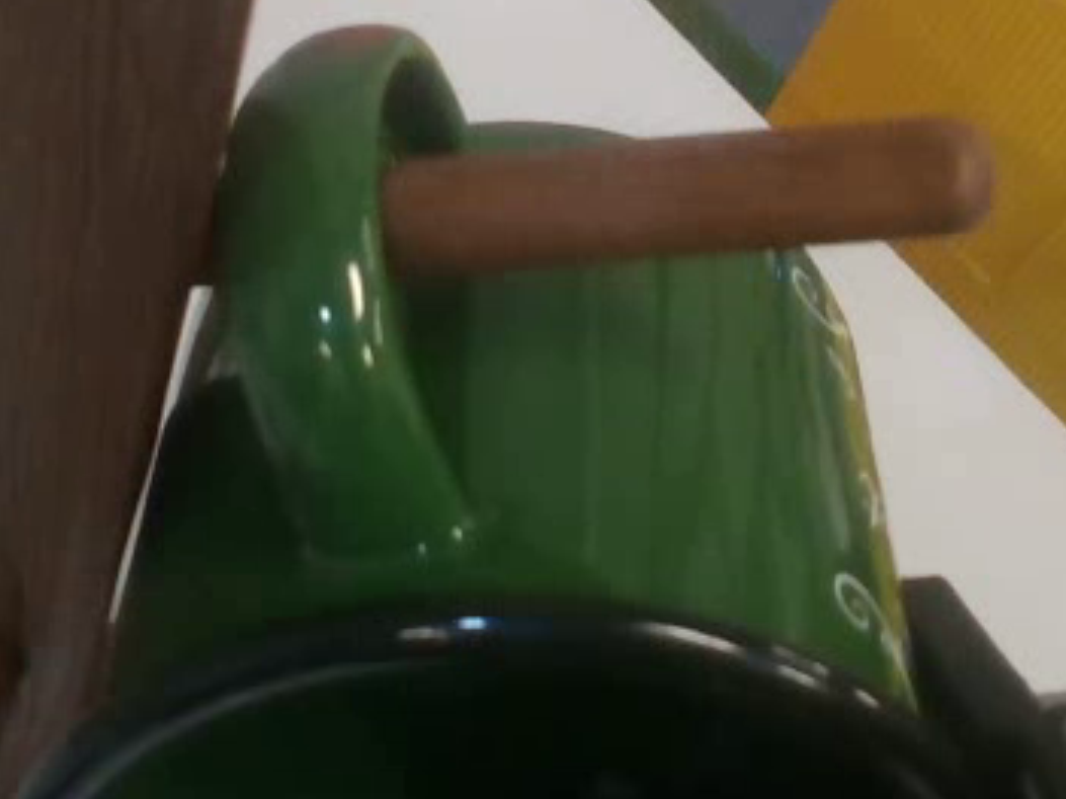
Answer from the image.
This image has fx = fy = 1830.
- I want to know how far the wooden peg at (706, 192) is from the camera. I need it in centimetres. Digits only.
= 13.6
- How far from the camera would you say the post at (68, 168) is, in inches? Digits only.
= 5.1
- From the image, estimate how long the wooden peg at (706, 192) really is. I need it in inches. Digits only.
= 1.8
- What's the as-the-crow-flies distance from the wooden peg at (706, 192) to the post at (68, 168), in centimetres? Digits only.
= 4.6
